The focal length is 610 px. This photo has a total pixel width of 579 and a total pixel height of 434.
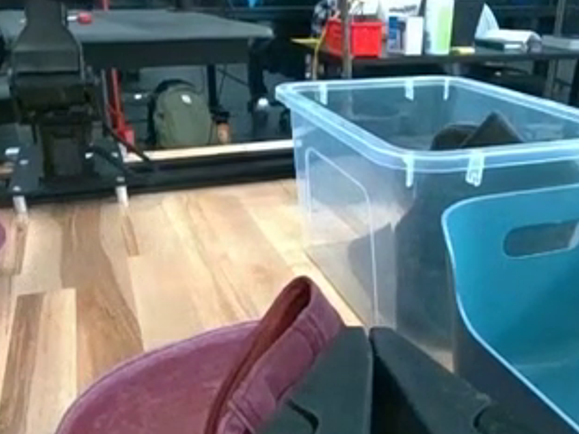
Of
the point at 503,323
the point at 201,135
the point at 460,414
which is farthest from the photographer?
the point at 201,135

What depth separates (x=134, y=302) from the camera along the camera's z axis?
1.580 feet

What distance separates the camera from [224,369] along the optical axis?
0.329m

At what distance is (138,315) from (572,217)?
0.312 m

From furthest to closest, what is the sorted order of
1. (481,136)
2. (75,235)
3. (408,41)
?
1. (408,41)
2. (75,235)
3. (481,136)

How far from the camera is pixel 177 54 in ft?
3.701

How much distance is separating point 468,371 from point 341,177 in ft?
0.611

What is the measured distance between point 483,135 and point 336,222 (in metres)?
0.135

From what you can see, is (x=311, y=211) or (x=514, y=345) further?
(x=311, y=211)

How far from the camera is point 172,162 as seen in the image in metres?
0.773

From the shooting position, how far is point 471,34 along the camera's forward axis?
2.527 m

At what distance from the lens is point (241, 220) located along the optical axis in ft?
2.115

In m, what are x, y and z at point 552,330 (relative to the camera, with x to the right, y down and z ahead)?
(0.171, 0.074, 0.383)

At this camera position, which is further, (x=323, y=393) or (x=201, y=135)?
(x=201, y=135)

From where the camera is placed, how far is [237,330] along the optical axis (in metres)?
0.339

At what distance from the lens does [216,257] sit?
1.835 ft

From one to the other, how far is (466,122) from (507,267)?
225 mm

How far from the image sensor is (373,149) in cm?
34.4

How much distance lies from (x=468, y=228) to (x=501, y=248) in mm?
33

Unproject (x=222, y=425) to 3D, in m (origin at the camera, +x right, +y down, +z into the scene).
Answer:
(-0.034, 0.106, 0.307)

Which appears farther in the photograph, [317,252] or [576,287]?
[317,252]

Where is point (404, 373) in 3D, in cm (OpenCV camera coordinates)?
(1.6, 2.2, 8.2)

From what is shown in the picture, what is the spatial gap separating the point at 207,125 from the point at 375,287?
9.858 feet
